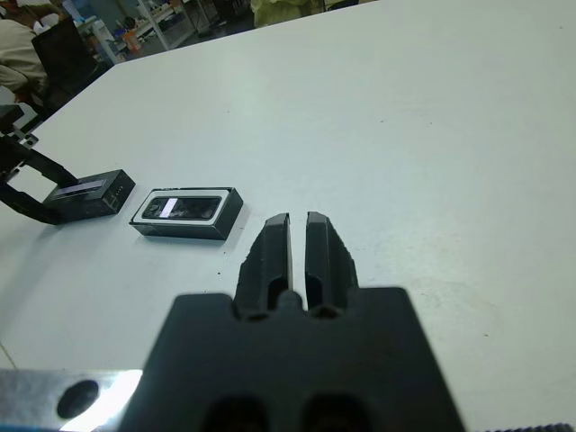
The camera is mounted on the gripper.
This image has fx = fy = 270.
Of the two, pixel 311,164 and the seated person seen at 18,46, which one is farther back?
The seated person seen at 18,46

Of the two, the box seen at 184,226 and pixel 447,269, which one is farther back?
The box seen at 184,226

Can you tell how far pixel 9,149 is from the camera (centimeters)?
Approximately 29.0 centimeters

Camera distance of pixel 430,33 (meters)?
Approximately 0.374 meters

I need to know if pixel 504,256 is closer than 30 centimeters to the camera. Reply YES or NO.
YES

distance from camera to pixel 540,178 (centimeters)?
Approximately 19.3 centimeters

